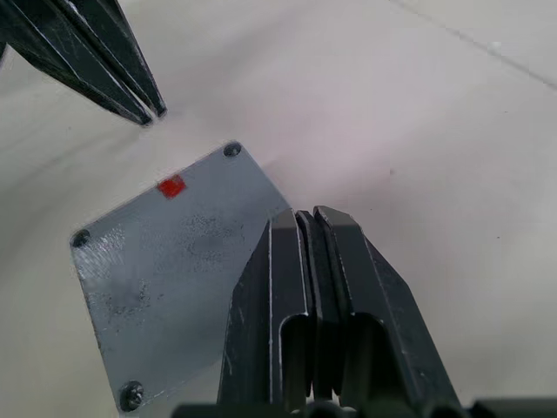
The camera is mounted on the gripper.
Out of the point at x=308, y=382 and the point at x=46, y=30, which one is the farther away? point at x=46, y=30
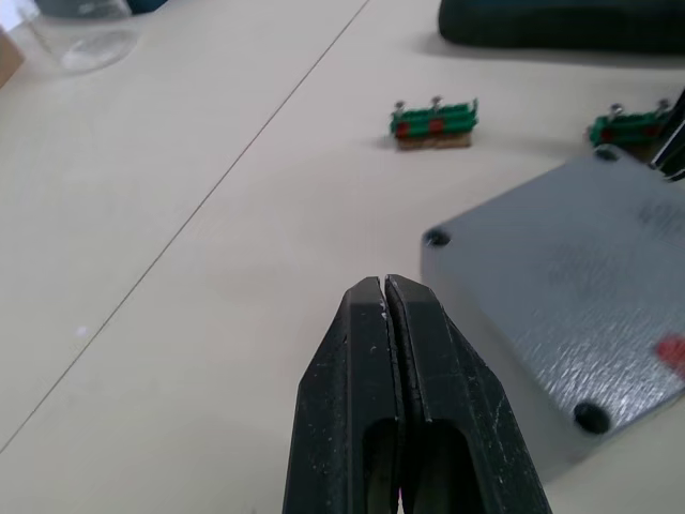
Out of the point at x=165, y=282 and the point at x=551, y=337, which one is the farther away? point at x=165, y=282
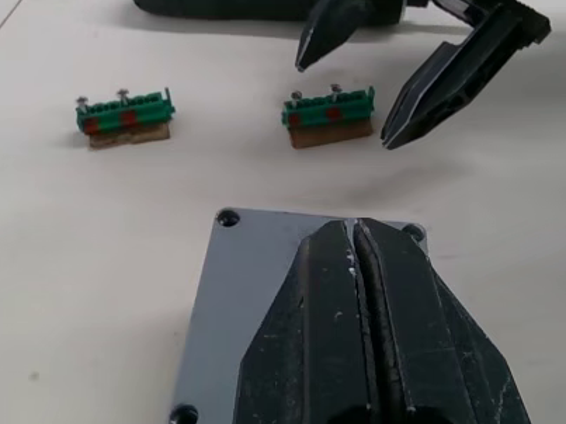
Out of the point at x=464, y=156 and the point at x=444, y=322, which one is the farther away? point at x=464, y=156
